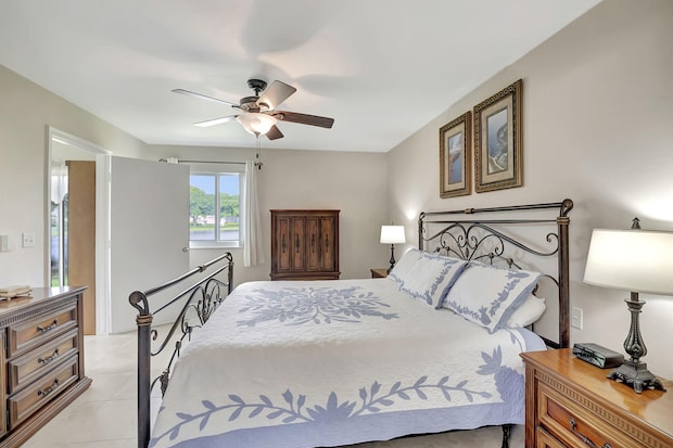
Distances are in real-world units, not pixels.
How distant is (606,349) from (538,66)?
5.57 feet

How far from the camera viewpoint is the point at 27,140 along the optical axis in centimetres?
257

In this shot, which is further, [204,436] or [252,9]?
[252,9]

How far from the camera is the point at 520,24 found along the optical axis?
1.85m

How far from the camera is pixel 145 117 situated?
351cm

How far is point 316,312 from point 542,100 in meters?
2.01

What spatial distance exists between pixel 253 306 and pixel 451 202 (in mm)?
2084

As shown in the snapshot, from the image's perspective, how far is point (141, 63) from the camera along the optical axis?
230cm

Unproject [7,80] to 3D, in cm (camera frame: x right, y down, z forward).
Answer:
(-245, -107, 240)

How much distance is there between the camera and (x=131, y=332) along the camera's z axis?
381 cm

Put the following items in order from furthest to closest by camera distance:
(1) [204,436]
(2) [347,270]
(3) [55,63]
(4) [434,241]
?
(2) [347,270]
(4) [434,241]
(3) [55,63]
(1) [204,436]

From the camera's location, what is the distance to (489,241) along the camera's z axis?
2.57 m

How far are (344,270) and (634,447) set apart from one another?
160 inches

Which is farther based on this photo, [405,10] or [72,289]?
[72,289]

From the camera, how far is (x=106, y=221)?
3724 mm

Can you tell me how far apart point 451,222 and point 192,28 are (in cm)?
257

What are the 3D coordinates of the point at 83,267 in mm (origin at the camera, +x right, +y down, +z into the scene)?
(-2895, 497, 3684)

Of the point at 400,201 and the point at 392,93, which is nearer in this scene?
the point at 392,93

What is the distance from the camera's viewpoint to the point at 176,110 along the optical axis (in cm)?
325

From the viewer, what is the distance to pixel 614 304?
5.18 feet

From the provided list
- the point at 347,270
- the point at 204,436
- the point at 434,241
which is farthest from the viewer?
the point at 347,270

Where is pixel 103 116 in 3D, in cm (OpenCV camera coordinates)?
(-253, -117, 350)

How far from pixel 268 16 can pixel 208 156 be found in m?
3.40
